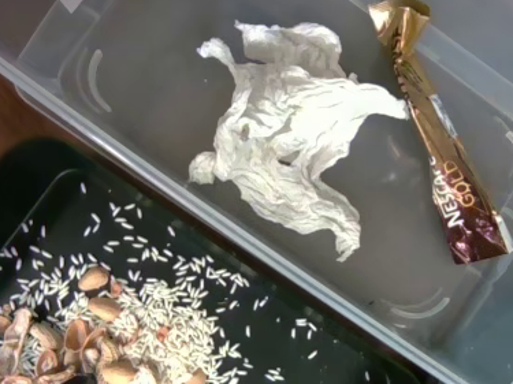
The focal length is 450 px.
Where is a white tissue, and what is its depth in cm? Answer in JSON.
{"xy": [289, 123], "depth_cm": 24.6}
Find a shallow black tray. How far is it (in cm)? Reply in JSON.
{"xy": [30, 192], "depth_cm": 26.6}
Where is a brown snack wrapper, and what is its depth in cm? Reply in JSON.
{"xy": [478, 237], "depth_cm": 27.1}
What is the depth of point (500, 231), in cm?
26.9
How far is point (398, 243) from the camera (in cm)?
29.0
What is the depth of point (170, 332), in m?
0.271
